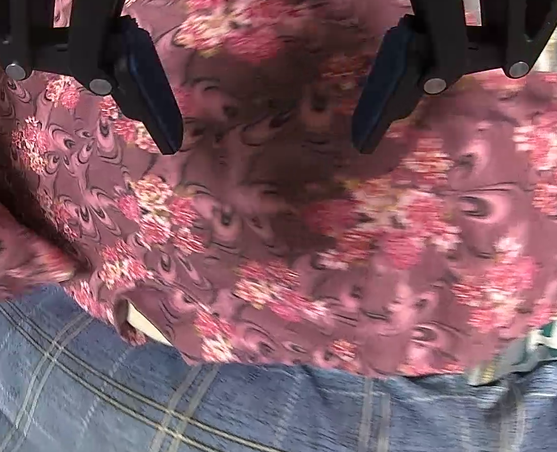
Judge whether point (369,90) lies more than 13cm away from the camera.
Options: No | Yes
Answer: No
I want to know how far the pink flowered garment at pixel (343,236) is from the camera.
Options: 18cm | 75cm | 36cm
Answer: 18cm
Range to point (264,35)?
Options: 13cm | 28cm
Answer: 13cm
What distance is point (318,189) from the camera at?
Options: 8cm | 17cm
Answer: 17cm
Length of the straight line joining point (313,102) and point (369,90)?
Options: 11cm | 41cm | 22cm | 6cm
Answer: 6cm
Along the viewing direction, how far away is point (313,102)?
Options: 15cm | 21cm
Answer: 15cm
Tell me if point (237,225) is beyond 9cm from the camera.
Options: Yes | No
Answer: Yes
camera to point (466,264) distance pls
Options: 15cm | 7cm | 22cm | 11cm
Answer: 15cm
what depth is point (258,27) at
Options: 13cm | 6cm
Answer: 13cm
